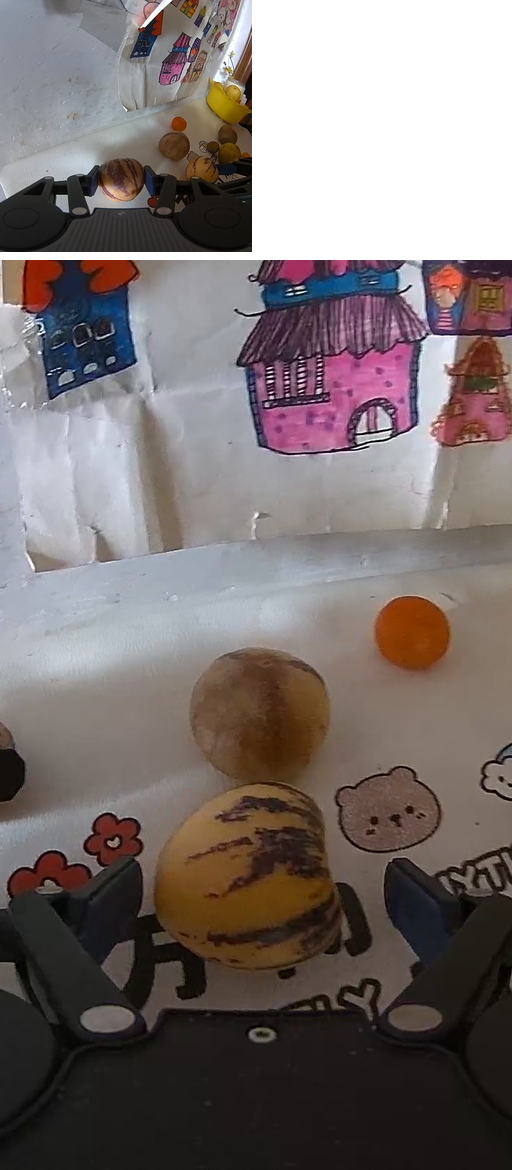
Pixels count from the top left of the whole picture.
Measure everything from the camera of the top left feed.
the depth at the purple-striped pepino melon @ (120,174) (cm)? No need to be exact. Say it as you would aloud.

twelve centimetres

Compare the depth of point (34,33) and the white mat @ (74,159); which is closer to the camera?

point (34,33)

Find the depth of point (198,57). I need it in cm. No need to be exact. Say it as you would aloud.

thirty centimetres

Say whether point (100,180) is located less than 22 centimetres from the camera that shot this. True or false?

true

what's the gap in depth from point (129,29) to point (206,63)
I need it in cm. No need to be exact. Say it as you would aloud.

twenty-one centimetres

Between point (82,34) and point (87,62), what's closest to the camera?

point (82,34)

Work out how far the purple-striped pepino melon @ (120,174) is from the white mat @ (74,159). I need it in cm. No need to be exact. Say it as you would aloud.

eight centimetres

